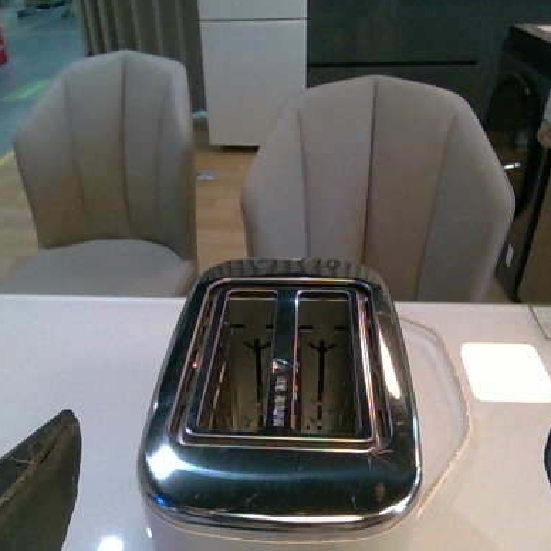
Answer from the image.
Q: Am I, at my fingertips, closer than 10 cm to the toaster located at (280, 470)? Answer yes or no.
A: no
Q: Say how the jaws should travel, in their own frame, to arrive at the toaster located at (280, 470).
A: left by 0.1 cm; down by 14.6 cm; forward by 13.2 cm
